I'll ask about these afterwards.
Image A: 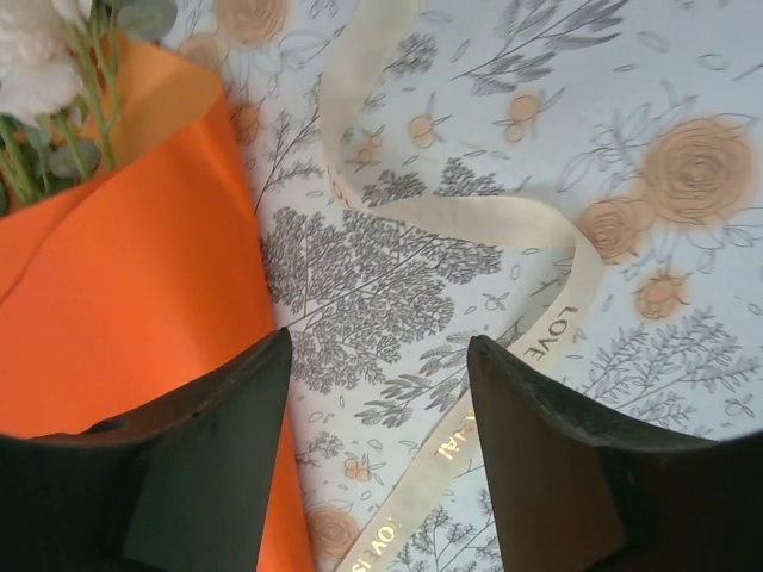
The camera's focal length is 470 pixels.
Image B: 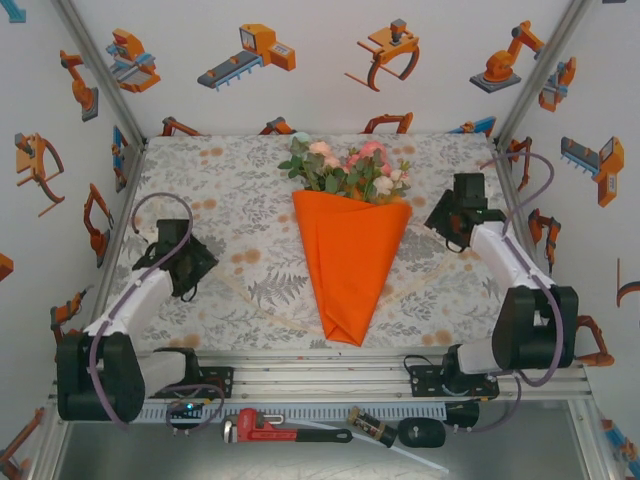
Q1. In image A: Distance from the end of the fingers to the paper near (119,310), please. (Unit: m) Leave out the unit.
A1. 0.159

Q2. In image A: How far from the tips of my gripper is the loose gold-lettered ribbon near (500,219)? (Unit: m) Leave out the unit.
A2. 0.107

